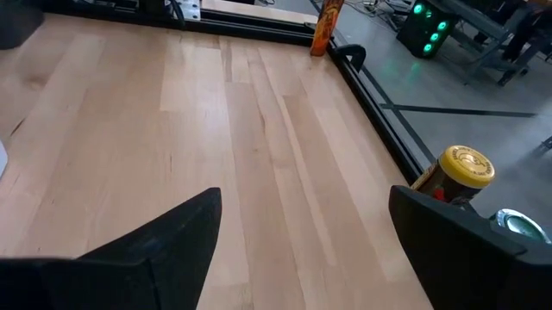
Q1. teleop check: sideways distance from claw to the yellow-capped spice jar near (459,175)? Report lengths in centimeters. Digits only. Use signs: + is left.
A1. -16.7

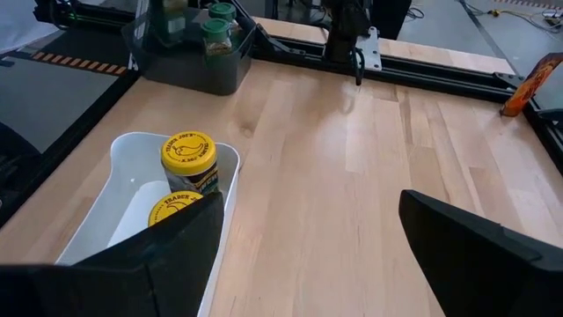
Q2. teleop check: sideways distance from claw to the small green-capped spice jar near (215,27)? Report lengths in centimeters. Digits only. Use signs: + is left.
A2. 10.8

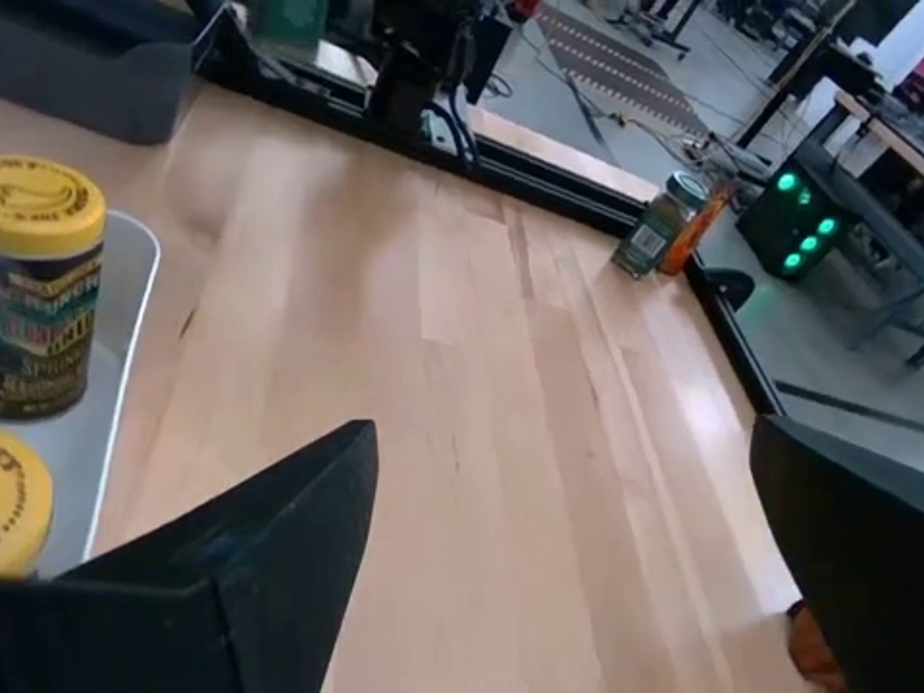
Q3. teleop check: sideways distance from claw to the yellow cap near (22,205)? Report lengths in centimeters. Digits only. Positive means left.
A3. 17.8

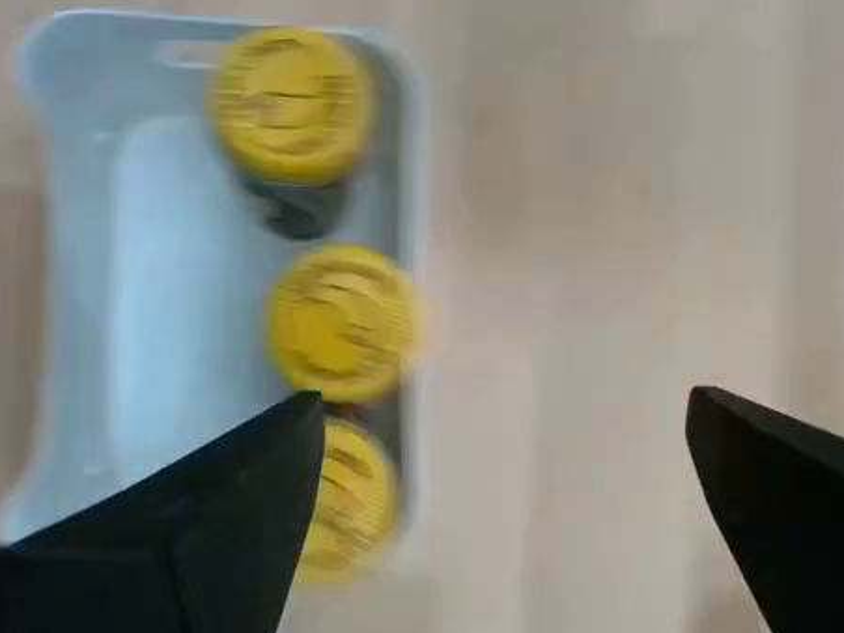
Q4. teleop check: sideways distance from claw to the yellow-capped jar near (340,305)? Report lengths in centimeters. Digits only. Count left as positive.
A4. 4.0

